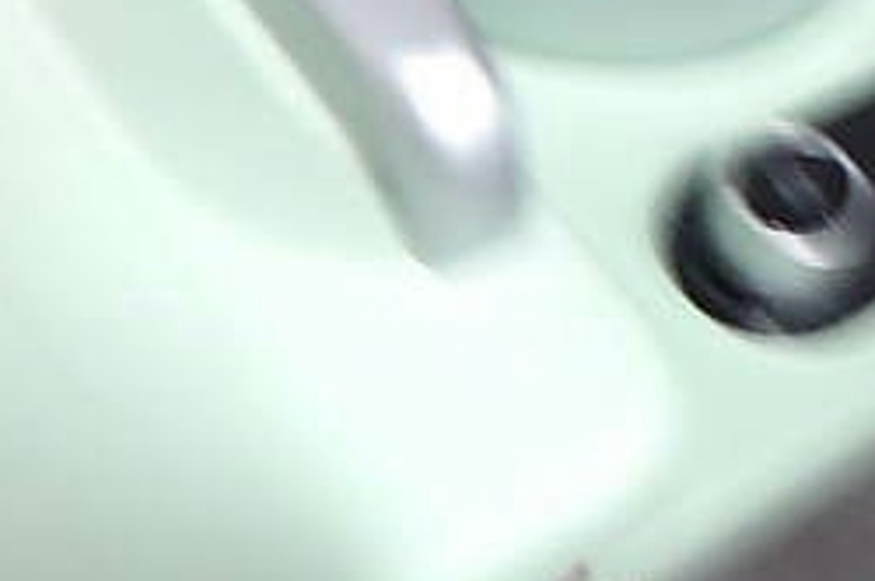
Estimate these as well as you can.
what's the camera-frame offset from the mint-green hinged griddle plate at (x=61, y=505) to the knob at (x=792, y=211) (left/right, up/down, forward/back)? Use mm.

126mm to the right, 49mm up, 70mm forward

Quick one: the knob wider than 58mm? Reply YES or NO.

NO

